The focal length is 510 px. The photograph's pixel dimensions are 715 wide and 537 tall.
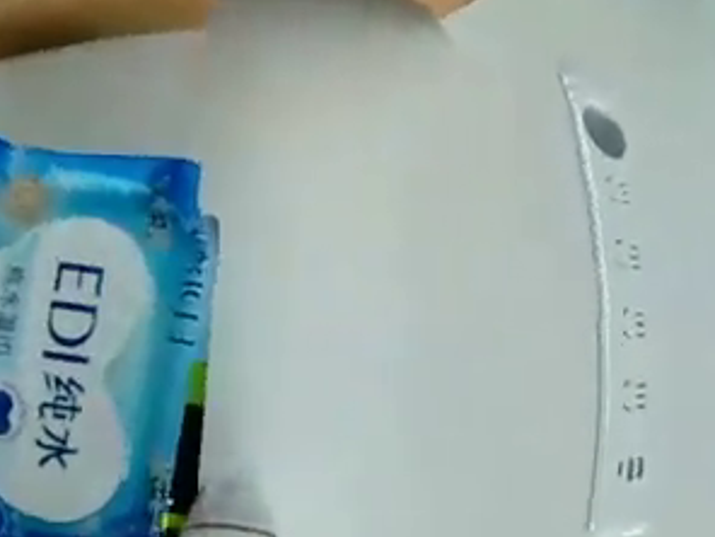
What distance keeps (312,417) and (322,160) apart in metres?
0.12

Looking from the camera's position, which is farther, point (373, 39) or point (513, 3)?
point (513, 3)

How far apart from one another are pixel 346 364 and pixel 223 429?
0.198 ft

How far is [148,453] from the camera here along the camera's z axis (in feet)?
0.51

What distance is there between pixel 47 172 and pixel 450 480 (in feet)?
0.71

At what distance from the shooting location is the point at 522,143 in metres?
0.29

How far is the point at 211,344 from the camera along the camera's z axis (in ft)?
0.67

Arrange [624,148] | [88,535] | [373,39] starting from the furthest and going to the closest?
[624,148] → [373,39] → [88,535]

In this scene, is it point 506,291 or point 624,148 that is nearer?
point 506,291

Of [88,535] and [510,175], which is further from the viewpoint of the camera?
[510,175]

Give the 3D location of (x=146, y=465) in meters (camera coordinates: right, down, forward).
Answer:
(-0.071, 0.068, 0.154)

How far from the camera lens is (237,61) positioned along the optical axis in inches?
9.73

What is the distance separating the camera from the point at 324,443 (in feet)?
0.68

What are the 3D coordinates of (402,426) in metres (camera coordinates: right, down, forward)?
(0.022, 0.070, 0.221)

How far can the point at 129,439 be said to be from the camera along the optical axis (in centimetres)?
15.4

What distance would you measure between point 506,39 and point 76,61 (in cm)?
26.7

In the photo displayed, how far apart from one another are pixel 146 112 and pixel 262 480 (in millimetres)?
180

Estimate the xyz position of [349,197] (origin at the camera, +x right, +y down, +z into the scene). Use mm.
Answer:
(-3, -34, 243)

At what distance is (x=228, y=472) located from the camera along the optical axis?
0.631 feet

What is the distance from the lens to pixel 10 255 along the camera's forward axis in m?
0.15

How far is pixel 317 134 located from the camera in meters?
0.25

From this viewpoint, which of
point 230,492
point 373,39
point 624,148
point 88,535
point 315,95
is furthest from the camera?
point 624,148

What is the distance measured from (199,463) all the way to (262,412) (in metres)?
0.03
